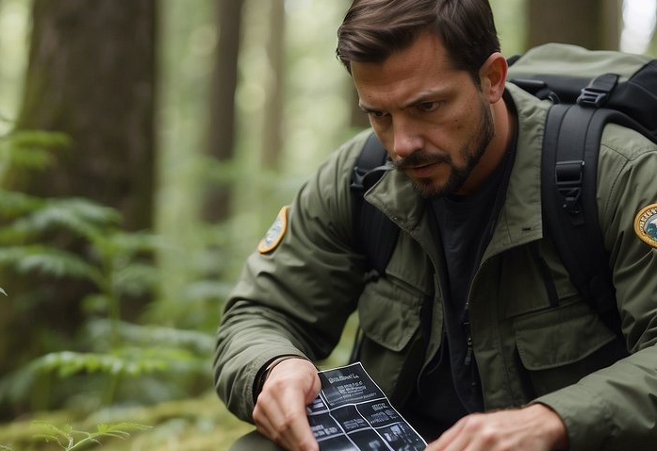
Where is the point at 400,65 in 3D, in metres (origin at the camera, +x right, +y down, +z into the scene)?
(0.21, -0.47, 2.67)

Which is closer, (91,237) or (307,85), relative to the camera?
(91,237)

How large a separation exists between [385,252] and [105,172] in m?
3.64

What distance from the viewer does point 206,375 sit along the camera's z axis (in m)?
6.95

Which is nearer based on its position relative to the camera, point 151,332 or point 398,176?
point 398,176

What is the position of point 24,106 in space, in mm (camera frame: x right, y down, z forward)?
(-2118, -826, 6211)

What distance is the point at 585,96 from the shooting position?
288 cm

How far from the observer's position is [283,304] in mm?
3030

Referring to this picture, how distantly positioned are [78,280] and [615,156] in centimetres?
422

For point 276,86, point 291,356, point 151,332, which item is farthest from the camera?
point 276,86

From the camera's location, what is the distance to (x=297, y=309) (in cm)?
305

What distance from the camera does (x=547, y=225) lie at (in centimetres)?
270

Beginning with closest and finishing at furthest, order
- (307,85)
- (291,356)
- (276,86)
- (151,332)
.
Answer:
(291,356) < (151,332) < (276,86) < (307,85)

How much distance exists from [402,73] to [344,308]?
0.90 meters

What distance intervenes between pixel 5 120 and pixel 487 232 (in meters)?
2.02

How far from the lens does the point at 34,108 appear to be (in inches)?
242

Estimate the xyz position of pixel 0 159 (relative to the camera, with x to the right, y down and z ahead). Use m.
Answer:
(-2.19, -0.44, 5.93)

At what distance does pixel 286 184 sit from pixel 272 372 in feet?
14.2

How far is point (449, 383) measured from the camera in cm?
290

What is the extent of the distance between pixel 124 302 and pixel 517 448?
15.4 ft

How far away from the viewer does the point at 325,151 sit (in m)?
24.1

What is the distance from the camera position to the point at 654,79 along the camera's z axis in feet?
9.48

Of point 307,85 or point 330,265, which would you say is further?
point 307,85
